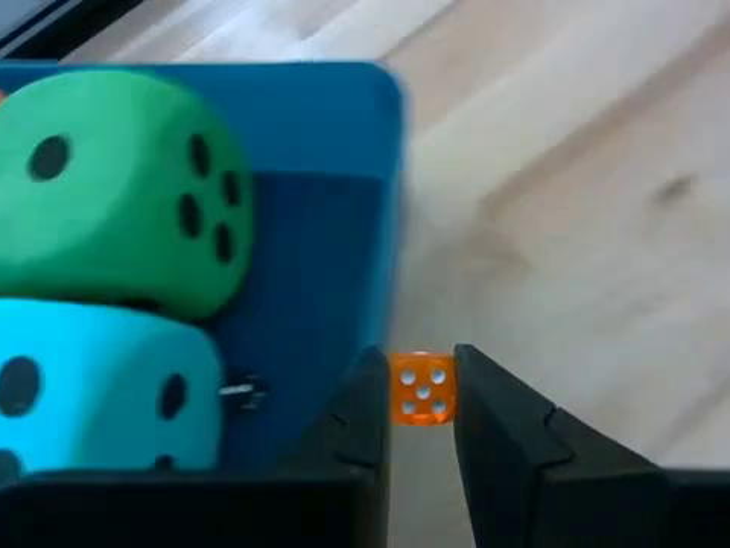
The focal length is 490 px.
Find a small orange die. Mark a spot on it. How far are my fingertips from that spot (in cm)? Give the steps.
Where the fingertips would meet: pixel (424, 364), depth ~ 11.0 cm
Small orange die: pixel (423, 372), depth ~ 9.8 cm
Forward = object depth - fingertip depth = 9.8 - 11.0 = -1.2 cm
Right of the fingertips ~ -0.1 cm
Down from the fingertips ~ 0.0 cm
Total distance = sqrt(forward**2 + right**2 + down**2) = sqrt((-1.2)**2 + (-0.1)**2 + 0.0**2) = 1.2 cm
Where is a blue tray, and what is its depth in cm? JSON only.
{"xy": [311, 113], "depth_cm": 19.5}
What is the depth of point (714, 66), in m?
0.217
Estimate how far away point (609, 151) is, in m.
0.214
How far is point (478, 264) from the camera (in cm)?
21.1
